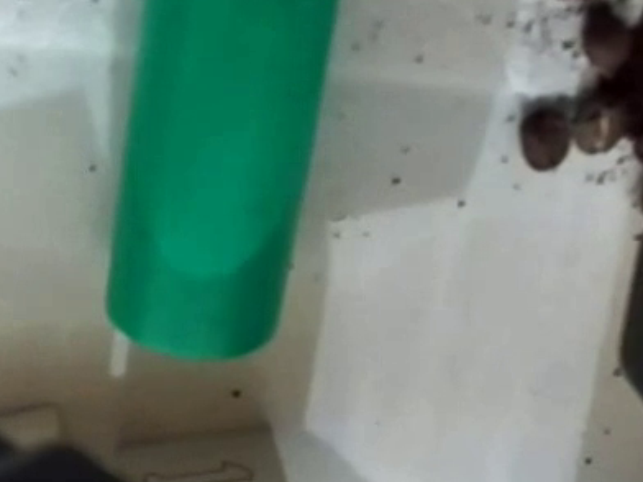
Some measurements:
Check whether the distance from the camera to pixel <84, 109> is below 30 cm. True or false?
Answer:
True
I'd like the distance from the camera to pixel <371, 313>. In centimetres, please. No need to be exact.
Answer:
It's about 22 cm away.
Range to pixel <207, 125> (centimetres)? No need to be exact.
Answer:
Pixel <207, 125> sits about 17 cm away.
